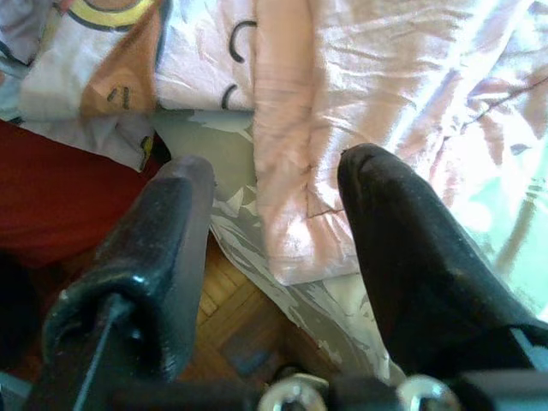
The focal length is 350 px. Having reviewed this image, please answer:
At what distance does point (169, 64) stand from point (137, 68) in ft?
0.080

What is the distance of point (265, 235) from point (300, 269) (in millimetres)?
35

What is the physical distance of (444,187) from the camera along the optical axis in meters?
0.224

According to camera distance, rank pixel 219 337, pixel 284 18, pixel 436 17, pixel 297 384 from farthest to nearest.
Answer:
pixel 219 337
pixel 284 18
pixel 436 17
pixel 297 384

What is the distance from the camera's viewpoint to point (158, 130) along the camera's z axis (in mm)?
319

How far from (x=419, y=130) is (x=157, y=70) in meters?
0.188

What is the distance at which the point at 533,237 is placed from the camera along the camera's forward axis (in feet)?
0.769

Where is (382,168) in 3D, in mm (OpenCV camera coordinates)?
(25, -8, 77)

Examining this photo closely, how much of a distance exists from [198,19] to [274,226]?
0.535 ft

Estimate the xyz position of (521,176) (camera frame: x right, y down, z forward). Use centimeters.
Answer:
(18.0, -1.8, 24.2)

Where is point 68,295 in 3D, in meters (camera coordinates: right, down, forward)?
(-0.035, 0.016, 0.060)

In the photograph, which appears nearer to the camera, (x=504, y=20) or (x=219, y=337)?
(x=504, y=20)

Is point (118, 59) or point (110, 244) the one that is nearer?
point (110, 244)

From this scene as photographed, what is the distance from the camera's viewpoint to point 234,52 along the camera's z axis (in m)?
0.253

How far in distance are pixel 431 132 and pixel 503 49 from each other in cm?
7.4

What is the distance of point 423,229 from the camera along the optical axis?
0.061 metres

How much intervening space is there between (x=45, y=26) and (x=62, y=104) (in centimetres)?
7.7

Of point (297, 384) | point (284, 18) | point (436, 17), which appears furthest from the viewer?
point (284, 18)

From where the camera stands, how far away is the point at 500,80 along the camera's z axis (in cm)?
22.9

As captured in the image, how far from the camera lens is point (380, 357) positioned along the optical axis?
262 millimetres

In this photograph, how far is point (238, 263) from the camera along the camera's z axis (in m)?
0.421

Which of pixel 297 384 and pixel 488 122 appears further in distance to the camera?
pixel 488 122

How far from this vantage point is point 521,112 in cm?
23.2
